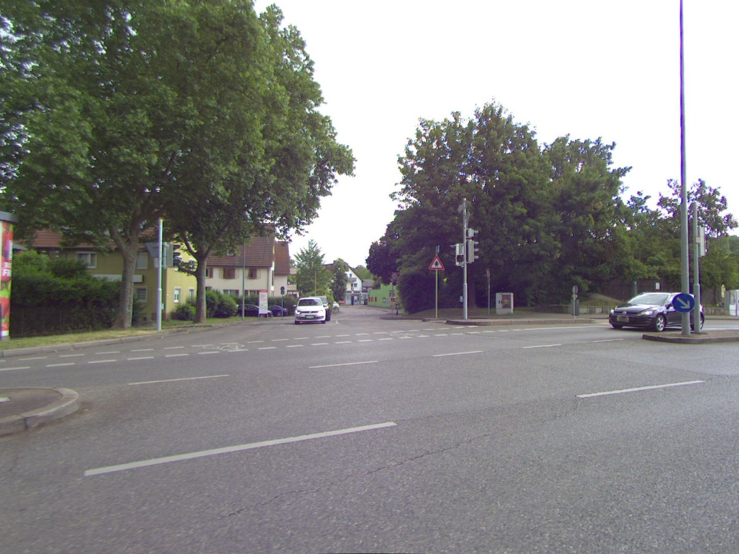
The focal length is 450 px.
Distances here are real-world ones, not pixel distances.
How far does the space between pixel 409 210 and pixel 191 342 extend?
24.3 metres

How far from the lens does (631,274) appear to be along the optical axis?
1208 inches

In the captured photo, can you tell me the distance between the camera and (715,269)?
1377 inches

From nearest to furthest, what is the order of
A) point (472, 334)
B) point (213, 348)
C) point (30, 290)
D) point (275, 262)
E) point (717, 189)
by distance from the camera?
point (213, 348) < point (472, 334) < point (30, 290) < point (717, 189) < point (275, 262)

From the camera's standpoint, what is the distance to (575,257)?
33.4m

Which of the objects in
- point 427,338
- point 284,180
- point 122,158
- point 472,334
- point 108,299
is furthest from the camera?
point 108,299

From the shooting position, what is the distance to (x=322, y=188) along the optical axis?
28.5 meters

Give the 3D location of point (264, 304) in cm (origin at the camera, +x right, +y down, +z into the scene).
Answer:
(-1116, 279, 4843)

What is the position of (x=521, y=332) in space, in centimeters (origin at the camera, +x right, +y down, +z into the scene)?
(475, 165, 1413)

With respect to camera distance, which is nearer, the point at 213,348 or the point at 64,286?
the point at 213,348

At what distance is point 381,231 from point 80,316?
40.8 meters

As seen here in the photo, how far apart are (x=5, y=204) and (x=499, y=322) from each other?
58.5ft

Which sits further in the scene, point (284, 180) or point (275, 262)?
point (275, 262)

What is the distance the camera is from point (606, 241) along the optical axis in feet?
105

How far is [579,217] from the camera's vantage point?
30.0 metres

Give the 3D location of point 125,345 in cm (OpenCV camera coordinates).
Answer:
(-618, 167, 1156)

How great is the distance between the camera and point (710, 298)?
111 feet

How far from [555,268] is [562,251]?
1.35 metres

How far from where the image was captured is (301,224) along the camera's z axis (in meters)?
31.8

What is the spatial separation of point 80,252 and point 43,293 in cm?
1530

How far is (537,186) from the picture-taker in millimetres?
35185

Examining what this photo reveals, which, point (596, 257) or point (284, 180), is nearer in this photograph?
point (284, 180)

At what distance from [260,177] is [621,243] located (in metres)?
24.2
